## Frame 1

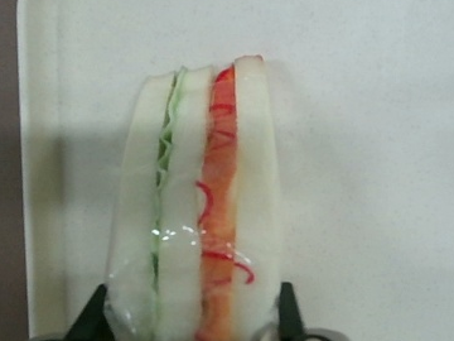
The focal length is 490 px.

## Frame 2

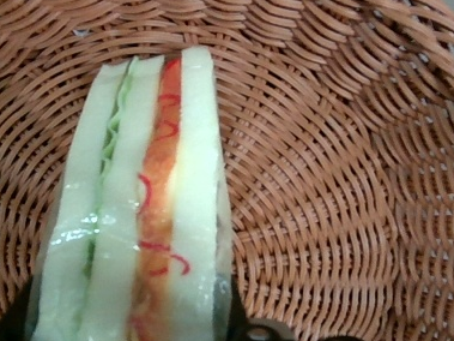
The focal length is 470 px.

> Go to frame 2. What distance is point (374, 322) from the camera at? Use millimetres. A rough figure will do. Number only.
221
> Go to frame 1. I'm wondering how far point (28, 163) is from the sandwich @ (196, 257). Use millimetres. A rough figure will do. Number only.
95
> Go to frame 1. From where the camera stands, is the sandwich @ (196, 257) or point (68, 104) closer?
sandwich @ (196, 257)
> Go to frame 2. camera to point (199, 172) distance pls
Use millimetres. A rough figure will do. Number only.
151
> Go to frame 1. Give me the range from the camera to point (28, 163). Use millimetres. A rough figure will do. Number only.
198
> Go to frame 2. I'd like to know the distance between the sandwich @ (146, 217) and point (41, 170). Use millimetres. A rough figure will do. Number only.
83
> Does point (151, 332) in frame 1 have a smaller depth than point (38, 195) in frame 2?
Yes.
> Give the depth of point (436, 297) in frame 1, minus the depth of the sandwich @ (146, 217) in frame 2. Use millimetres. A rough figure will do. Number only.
60
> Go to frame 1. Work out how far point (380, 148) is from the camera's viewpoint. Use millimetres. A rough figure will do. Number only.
195
